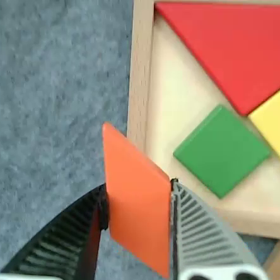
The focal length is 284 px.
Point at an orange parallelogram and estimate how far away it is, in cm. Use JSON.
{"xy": [135, 214], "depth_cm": 12.4}
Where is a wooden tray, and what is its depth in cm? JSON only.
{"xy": [142, 76], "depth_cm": 14.6}
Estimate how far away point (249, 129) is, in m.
0.142
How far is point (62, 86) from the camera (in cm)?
16.1
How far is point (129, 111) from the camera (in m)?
0.151
